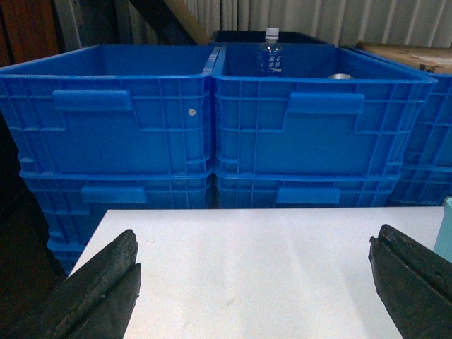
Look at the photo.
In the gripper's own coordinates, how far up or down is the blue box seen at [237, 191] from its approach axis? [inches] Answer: Down 7.7 inches.
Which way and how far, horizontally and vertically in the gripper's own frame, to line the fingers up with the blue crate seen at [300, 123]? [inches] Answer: Right 3.7 inches; down 3.0 inches.
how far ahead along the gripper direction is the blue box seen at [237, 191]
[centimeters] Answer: Approx. 32.7 centimeters.
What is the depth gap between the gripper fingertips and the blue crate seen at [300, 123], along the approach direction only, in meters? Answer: Approx. 0.326 meters.
